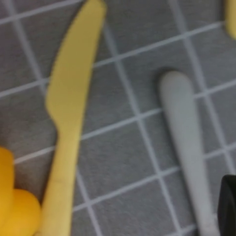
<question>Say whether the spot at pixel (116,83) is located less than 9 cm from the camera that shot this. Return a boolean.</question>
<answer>false</answer>
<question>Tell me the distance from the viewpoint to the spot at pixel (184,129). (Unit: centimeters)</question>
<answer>roughly 19.9 cm</answer>
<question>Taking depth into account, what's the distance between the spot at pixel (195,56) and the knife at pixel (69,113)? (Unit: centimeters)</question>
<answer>roughly 9.5 cm</answer>
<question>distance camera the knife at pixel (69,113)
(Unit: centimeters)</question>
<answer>roughly 18.8 cm</answer>
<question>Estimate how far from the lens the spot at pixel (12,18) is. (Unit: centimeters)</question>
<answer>roughly 19.3 cm</answer>
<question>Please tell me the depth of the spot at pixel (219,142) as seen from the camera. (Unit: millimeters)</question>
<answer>roughly 207 mm</answer>
